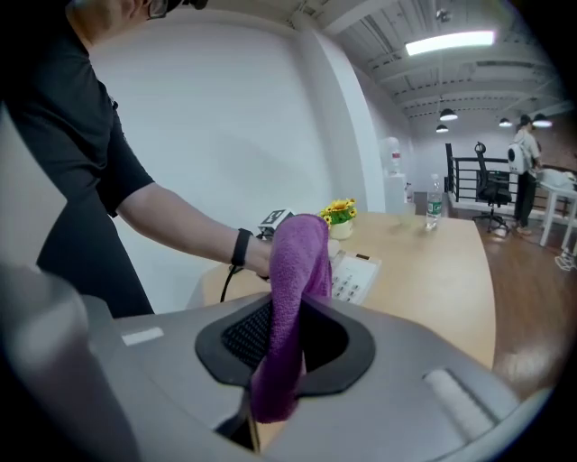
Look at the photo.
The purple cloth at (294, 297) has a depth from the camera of 3.6 inches.
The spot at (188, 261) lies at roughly 23.9 inches from the camera.
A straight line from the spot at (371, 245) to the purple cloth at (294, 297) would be 20.7 inches long.
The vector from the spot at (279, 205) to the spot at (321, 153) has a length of 24.7 inches.
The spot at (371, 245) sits 19.7 inches from the camera.
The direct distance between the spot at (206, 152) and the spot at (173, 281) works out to 27.3 inches.
